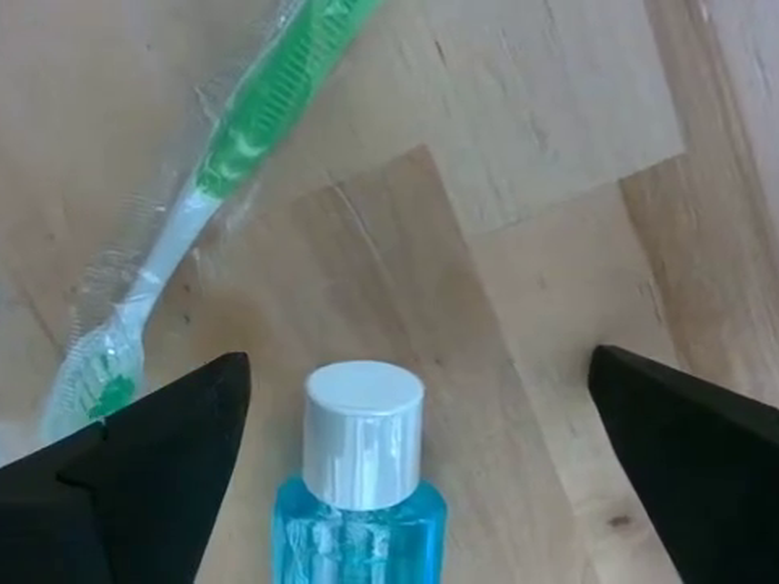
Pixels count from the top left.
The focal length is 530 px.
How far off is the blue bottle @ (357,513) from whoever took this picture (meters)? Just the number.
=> 0.103
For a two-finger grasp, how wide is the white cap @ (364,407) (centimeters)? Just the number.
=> 2.2
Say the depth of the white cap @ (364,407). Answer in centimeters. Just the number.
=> 9.7
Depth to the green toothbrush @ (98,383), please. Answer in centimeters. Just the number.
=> 10.8
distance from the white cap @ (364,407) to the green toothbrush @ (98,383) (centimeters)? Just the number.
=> 5.7
